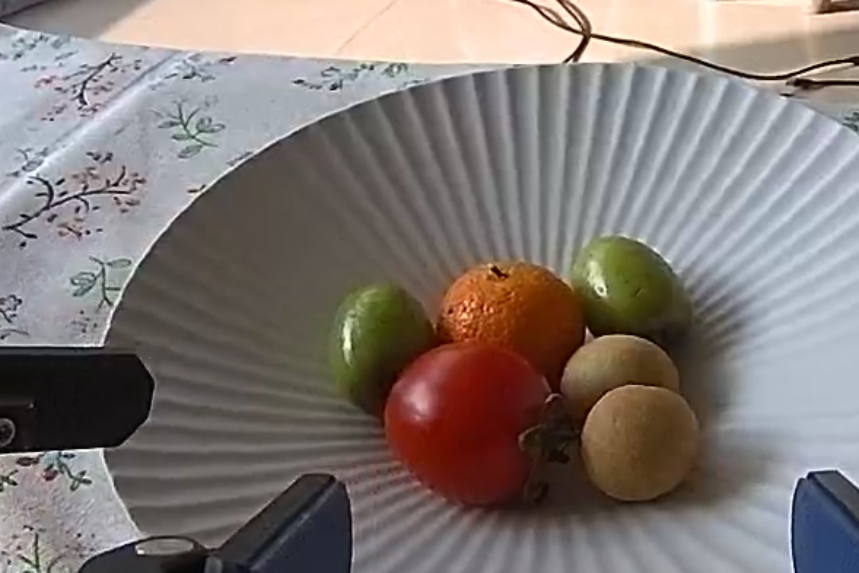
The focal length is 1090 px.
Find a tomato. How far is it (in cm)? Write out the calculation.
Position in the image: (471, 422)
Endpoints: (442, 499), (481, 345)
Size in pixels = √((481 − 442)² + (499 − 345)²) = 159 px
True size ≈ 3.5 cm
Distance = focal length × true size / size in pixels = 1090 × 3.5 / 159 = 24.0 cm
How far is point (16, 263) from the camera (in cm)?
33.4
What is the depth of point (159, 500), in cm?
21.1
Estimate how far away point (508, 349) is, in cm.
24.0
